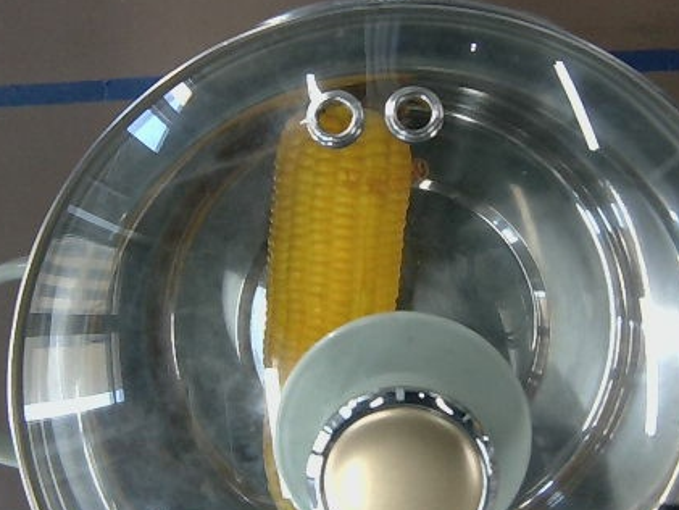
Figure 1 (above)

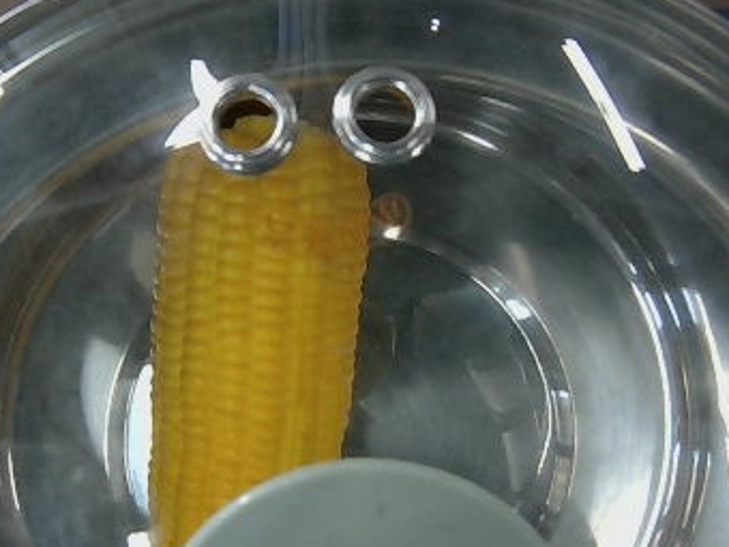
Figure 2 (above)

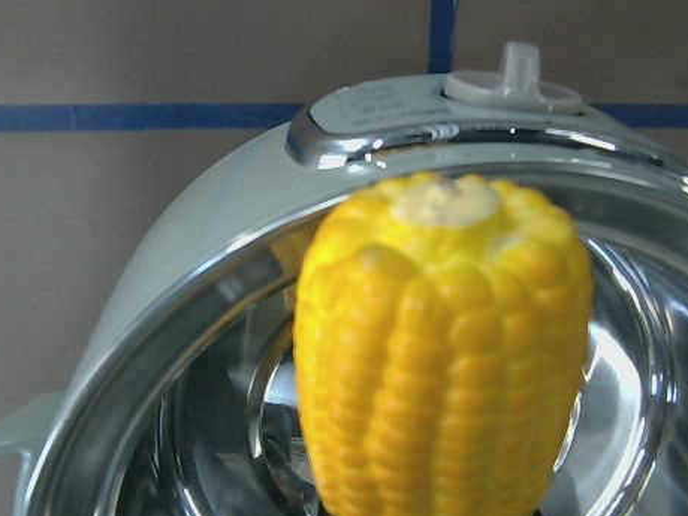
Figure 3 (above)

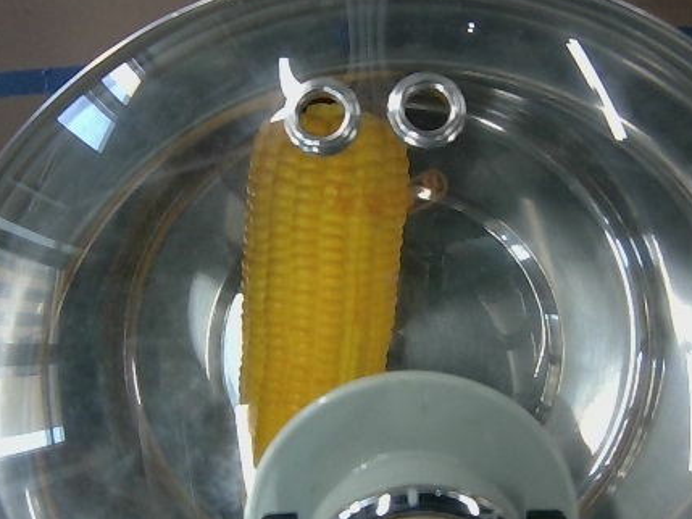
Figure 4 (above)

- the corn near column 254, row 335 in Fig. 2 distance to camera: 224 mm
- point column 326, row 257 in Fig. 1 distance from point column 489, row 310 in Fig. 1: 96 mm
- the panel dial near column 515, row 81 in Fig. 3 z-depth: 179 mm
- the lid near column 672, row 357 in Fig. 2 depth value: 268 mm
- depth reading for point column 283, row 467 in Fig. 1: 199 mm
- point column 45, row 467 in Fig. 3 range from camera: 161 mm
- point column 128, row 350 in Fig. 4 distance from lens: 243 mm
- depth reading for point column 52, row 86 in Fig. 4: 306 mm
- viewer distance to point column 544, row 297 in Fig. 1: 318 mm
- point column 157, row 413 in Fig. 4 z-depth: 253 mm
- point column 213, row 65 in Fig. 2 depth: 185 mm
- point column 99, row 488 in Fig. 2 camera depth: 255 mm
